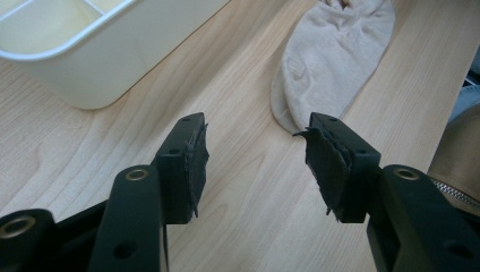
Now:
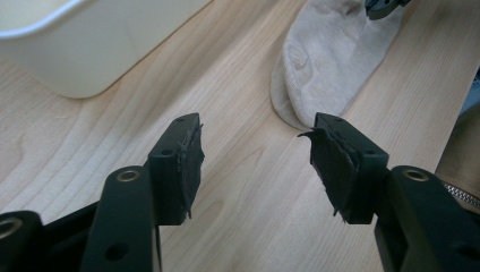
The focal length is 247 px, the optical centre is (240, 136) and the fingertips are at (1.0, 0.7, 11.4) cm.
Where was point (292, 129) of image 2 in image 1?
[291, 136]
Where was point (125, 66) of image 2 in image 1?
[133, 78]
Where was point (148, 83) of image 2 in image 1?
[155, 94]
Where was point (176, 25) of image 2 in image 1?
[181, 39]
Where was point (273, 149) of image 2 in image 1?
[274, 155]
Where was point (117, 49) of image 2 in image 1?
[127, 63]
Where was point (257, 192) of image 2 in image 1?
[259, 195]
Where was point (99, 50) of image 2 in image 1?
[111, 65]
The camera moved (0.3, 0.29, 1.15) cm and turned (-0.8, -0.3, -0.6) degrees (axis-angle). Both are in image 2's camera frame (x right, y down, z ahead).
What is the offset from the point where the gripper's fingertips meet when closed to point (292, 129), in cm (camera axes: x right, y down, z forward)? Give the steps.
Same point in image 1: (291, 136)
Lens distortion: small
Corrected for the turn = (291, 136) rotated by (0.8, 0.3, 0.6) degrees = (292, 133)
Parallax in y = 133 - 129 = 4 px, too small to triangulate
Estimated depth ≈ 19.2 cm
Right of the camera = (x - centre x) · depth / focal length = (292 - 240) · 19.2 / 247 = 4.0 cm
Down from the camera = (y - centre y) · depth / focal length = (129 - 136) · 19.2 / 247 = -0.5 cm
From the fingertips = (right, down, depth) - fingertips = (4.0, -0.5, 19.2) - (1.0, 0.7, 11.4) = (3.0, -1.2, 7.8) cm
Is that point where the fingertips would close? no
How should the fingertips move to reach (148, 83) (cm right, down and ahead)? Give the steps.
Same point in image 1: (155, 94)
Lens distortion: small, but the shift is too small to rely on once the turn is undone
Estimated depth ≈ 18.6 cm
Right of the camera = (x - centre x) · depth / focal length = (148 - 240) · 18.6 / 247 = -6.9 cm
Down from the camera = (y - centre y) · depth / focal length = (83 - 136) · 18.6 / 247 = -4.0 cm
From the fingertips = (right, down, depth) - fingertips = (-6.9, -4.0, 18.6) - (1.0, 0.7, 11.4) = (-7.9, -4.7, 7.2) cm
Is that point where the fingertips would close? no
